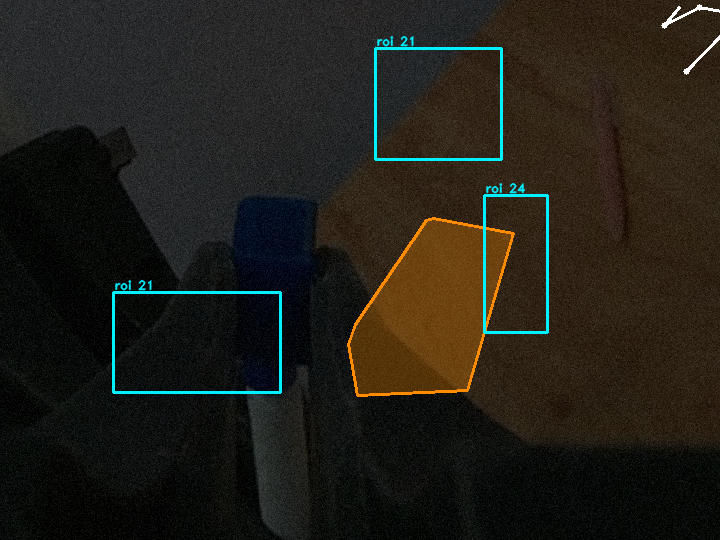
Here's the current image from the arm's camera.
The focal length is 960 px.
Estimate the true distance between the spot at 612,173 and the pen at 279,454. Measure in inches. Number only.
16.5
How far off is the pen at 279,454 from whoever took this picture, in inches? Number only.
6.7
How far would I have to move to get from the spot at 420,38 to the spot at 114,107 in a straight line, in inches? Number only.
10.5
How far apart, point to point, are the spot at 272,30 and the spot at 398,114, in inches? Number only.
5.4
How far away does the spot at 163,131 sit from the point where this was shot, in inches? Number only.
30.9
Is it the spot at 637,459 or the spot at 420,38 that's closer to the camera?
spot at 637,459
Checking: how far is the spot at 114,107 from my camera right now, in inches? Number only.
30.0
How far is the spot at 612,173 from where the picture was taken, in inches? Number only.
21.6
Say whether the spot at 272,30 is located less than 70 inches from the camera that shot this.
Yes.
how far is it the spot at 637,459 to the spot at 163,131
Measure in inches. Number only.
30.6
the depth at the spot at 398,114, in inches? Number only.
33.1
